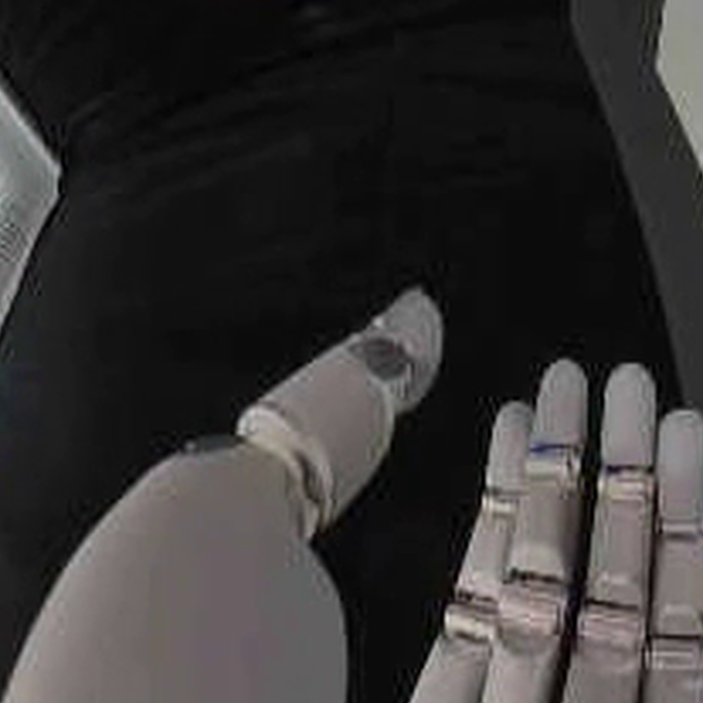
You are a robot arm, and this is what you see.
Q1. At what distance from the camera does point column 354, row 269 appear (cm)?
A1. ~91.9 cm

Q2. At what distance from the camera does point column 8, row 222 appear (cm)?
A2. ~143.2 cm

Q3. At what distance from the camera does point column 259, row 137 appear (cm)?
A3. ~122.1 cm

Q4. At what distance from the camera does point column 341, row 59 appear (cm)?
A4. ~124.1 cm

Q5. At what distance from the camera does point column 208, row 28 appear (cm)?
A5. ~139.4 cm

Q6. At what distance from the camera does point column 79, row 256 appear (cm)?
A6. ~136.7 cm

